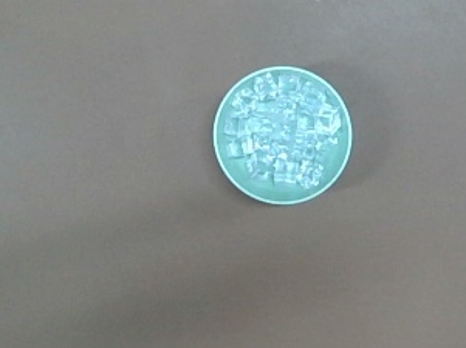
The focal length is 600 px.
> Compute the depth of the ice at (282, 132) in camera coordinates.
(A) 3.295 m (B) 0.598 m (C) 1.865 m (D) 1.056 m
(B)
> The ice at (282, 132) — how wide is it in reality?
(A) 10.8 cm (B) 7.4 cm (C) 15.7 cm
(A)
